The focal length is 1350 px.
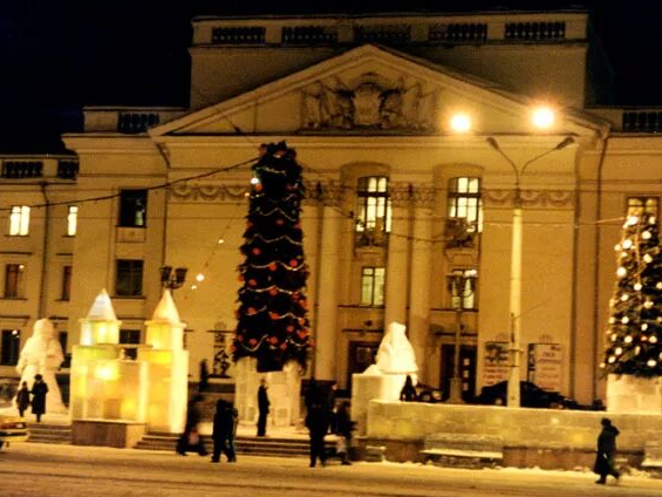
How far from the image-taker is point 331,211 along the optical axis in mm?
54751

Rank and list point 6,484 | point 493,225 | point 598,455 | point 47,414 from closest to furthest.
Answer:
1. point 6,484
2. point 598,455
3. point 47,414
4. point 493,225

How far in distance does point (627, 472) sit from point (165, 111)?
31542 mm

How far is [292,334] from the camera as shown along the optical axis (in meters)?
41.1

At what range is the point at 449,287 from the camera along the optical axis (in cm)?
5434

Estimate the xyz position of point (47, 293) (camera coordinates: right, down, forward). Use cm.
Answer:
(-1254, 199, 5964)

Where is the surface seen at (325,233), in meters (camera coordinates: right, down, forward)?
(-0.24, -0.59, 54.69)

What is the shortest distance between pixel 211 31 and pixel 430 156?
11460mm

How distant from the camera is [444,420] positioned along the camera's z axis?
3289cm

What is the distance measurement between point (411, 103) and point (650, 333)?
16.0m

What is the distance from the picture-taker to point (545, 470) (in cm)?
3247

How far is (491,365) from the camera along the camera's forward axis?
5151cm

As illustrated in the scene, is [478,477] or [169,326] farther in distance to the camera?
[169,326]

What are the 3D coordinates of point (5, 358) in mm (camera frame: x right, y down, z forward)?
(-14301, 4810, 59189)

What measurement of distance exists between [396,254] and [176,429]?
18.2m

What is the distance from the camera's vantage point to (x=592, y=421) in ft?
106

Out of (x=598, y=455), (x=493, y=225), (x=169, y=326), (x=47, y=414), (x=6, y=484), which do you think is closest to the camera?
(x=6, y=484)

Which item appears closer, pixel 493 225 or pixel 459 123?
pixel 459 123

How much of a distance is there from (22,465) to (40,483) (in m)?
4.51

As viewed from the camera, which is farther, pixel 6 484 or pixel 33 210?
pixel 33 210

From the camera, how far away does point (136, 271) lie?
58415 mm

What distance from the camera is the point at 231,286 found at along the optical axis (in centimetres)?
5560

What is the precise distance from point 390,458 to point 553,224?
2156 centimetres
